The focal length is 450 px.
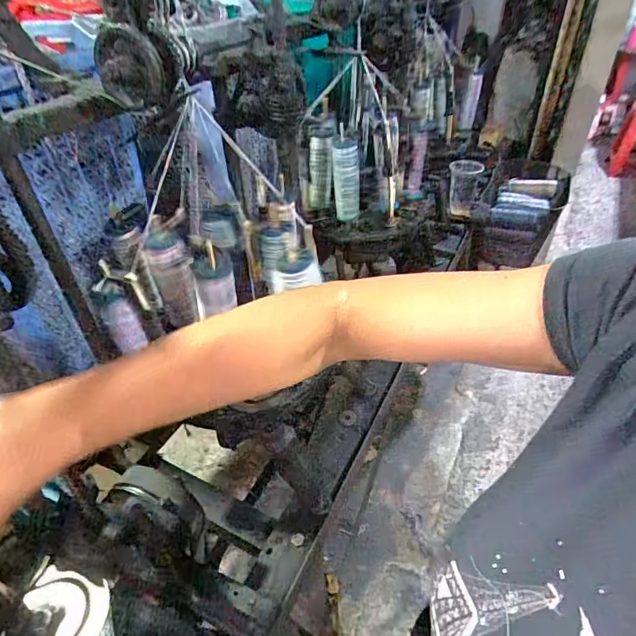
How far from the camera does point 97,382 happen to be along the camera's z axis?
0.246 m

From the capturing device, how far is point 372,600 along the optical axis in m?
1.113

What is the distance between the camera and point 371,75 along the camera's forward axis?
0.960 m

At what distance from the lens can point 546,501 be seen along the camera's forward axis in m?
0.224

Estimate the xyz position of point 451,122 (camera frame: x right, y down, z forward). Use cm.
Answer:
(34.8, -51.1, 118.5)

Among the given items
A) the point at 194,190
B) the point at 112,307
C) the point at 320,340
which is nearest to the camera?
the point at 320,340

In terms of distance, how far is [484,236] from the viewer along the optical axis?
4.105 ft

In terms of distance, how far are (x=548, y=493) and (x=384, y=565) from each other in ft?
3.602

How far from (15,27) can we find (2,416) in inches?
22.05

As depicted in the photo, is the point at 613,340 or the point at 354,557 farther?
the point at 354,557

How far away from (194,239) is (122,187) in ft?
1.004

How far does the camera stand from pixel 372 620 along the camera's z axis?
3.544 ft

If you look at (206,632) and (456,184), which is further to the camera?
(456,184)

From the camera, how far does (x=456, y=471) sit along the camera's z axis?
1.352 metres

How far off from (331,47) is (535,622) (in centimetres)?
93.4

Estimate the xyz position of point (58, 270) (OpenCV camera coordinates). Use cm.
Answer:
(-27.1, -5.0, 47.6)

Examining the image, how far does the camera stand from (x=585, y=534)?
0.198 meters

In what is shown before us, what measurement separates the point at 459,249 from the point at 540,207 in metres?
0.342

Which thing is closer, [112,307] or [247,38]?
[112,307]

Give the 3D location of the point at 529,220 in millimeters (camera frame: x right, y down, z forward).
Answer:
(607, -280, 1303)

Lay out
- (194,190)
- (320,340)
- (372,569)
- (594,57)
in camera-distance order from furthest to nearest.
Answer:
(594,57)
(372,569)
(194,190)
(320,340)

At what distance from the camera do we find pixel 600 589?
188 mm

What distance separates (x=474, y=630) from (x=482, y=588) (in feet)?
0.065
